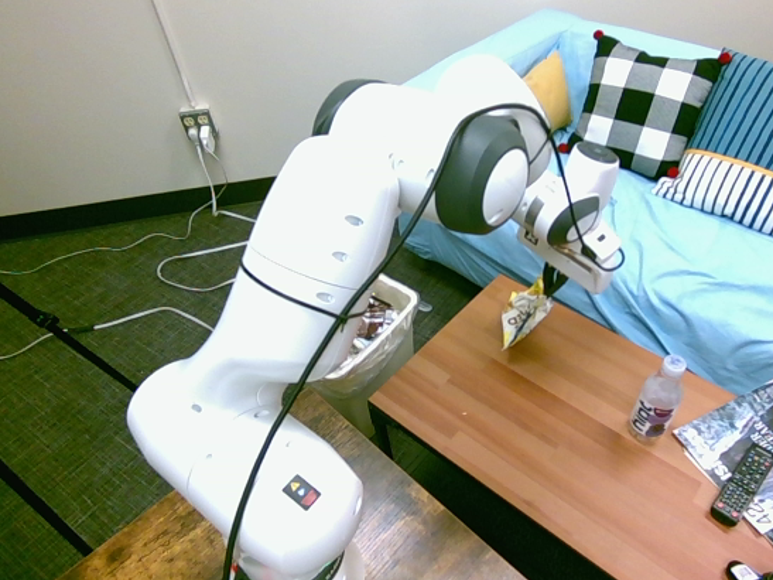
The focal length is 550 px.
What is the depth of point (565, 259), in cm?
101.0
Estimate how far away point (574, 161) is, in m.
0.84
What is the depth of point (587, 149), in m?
0.84
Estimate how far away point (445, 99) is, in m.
0.49
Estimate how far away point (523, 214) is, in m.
0.85
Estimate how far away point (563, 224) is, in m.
0.82
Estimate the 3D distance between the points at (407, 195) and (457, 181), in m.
0.06
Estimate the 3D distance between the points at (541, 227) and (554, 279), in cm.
24.8
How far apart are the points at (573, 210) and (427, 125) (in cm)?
40.8
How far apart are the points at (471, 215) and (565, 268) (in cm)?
59.0
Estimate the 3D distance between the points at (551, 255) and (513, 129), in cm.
57.8
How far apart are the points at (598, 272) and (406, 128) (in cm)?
57.5
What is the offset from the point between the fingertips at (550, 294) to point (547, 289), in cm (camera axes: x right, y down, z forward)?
-0.9, -1.1, -2.1
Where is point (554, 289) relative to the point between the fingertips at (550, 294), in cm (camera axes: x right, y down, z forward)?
0.2, -1.0, -3.7
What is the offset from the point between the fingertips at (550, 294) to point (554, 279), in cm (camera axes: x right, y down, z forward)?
-0.1, -2.9, -5.2
